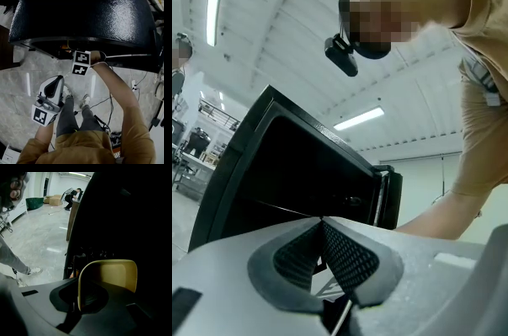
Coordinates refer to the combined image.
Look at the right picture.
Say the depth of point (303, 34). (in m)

Roughly 1.18 metres.

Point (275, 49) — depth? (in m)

Roughly 1.40 metres.

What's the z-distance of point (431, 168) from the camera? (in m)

Roughly 2.90 metres.

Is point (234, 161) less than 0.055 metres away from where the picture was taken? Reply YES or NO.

NO.

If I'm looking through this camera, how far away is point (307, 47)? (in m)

Roughly 1.38 metres.

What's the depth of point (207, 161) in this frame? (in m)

Roughly 1.85 metres.

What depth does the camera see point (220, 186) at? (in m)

Roughly 0.11 metres.

